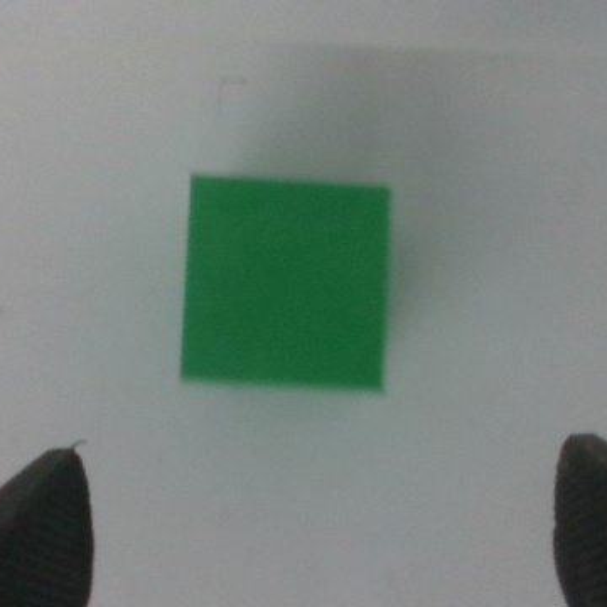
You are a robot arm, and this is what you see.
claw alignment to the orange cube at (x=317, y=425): Not visible
cube (x, y): (x=289, y=280)
